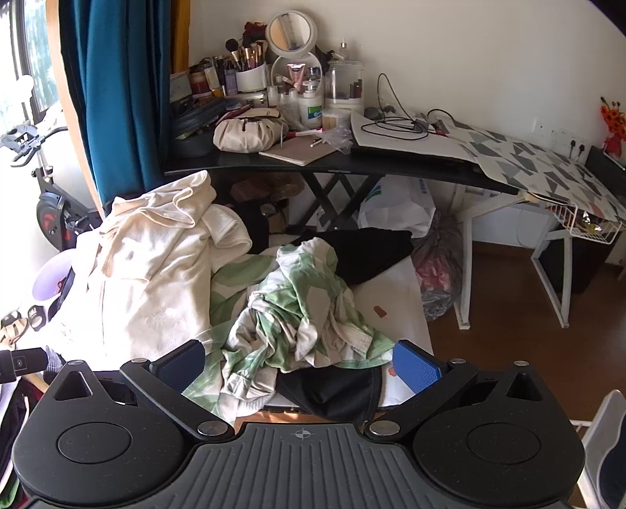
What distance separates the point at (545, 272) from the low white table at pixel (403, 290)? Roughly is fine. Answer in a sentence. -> The low white table at pixel (403, 290) lies at a distance from the point at (545, 272) of about 1465 mm.
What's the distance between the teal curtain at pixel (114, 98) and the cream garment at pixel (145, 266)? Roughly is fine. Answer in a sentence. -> The segment joining the teal curtain at pixel (114, 98) and the cream garment at pixel (145, 266) has a length of 489 mm.
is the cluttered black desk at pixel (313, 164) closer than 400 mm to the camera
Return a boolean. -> false
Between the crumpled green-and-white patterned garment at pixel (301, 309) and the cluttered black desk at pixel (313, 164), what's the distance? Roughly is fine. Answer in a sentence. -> The 3D distance between the crumpled green-and-white patterned garment at pixel (301, 309) and the cluttered black desk at pixel (313, 164) comes to 428 mm.
